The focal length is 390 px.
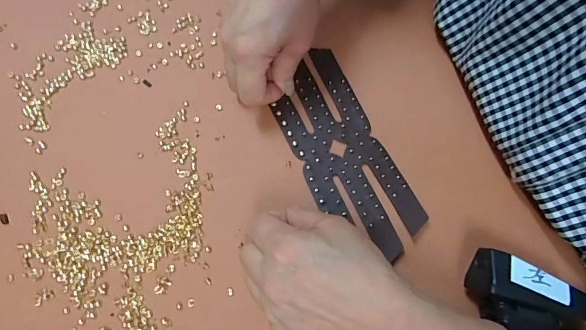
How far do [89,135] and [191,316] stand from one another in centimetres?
17.0

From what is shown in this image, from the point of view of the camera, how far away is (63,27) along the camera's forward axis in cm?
35.4

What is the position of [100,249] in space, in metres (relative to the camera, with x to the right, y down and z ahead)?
(-0.146, 0.064, 0.297)

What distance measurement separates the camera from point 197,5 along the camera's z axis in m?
0.362

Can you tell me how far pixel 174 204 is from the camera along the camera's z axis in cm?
30.7

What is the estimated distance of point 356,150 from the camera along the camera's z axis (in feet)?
1.038

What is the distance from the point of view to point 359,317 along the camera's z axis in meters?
0.227

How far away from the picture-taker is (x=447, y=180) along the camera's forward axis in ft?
0.990

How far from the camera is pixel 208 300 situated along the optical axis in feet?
0.942

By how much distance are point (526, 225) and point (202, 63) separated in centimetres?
29.5

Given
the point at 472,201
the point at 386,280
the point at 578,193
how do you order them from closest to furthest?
the point at 386,280
the point at 578,193
the point at 472,201

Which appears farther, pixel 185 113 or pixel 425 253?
pixel 185 113

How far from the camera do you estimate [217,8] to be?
0.360 m

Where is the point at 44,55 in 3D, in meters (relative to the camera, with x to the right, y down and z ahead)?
(-0.219, -0.097, 0.346)

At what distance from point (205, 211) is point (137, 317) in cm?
8.9

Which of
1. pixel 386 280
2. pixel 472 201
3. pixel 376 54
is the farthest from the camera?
pixel 376 54

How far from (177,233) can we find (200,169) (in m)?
0.053

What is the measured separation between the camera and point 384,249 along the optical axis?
0.290 m

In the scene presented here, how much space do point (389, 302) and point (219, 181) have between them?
0.525ft

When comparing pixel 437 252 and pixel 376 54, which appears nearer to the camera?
pixel 437 252

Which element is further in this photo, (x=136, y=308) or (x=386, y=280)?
(x=136, y=308)

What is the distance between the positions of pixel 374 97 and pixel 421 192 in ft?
0.279

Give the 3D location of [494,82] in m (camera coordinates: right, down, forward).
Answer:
(0.146, -0.060, 0.285)
